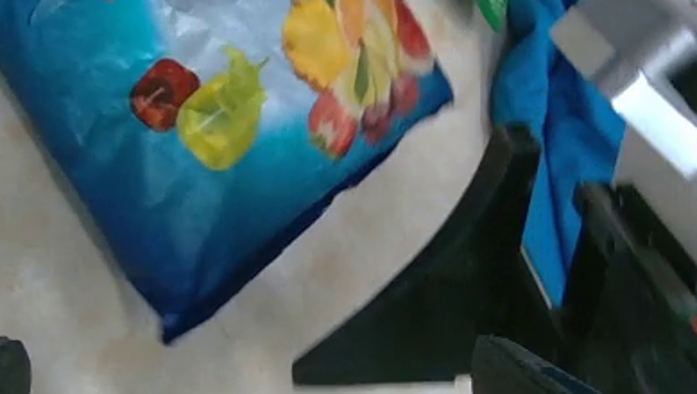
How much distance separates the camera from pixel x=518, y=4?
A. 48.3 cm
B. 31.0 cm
A
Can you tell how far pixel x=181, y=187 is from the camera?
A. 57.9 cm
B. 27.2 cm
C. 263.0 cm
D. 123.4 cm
B
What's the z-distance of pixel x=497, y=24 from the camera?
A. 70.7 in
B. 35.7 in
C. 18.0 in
C
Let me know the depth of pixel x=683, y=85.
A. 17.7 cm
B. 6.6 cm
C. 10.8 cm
A
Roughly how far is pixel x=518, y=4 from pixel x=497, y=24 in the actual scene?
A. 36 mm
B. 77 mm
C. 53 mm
A
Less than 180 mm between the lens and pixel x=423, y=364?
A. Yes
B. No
B
